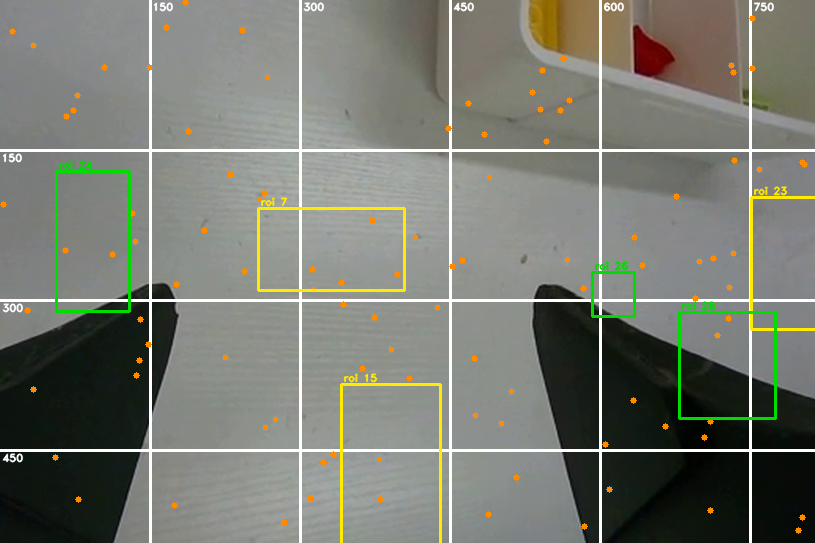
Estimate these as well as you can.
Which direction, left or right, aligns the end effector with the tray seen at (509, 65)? Right
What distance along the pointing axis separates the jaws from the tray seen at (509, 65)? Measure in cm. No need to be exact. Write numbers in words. Fourteen centimetres
